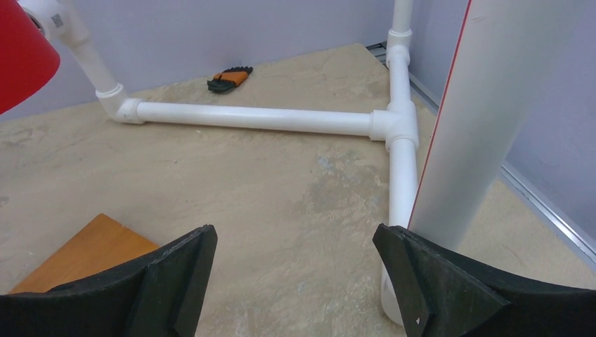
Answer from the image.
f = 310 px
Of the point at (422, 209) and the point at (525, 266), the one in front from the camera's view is the point at (422, 209).
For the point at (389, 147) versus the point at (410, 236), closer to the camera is the point at (410, 236).
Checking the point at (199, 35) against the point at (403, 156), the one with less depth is the point at (403, 156).
